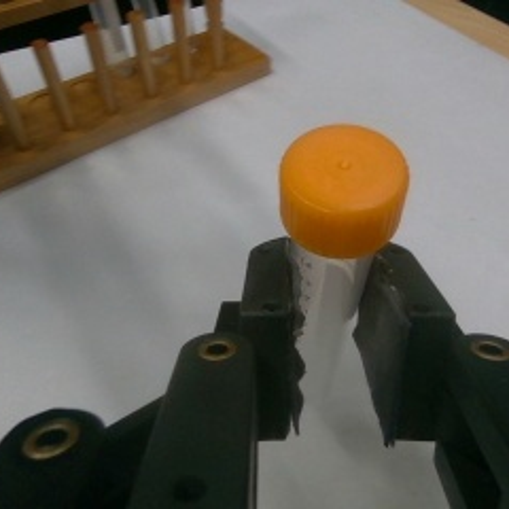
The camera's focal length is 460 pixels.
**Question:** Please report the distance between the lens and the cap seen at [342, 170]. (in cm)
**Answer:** I'd say 5.8 cm.

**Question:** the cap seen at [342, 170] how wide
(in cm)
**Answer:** Around 1.6 cm across.

